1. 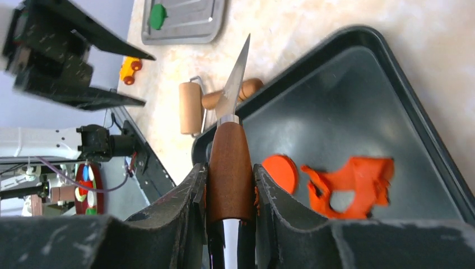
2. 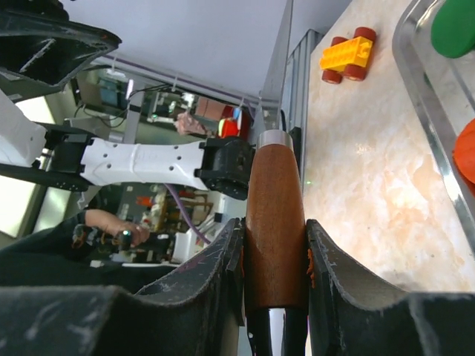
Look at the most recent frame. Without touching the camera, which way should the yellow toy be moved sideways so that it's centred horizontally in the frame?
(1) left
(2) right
(1)

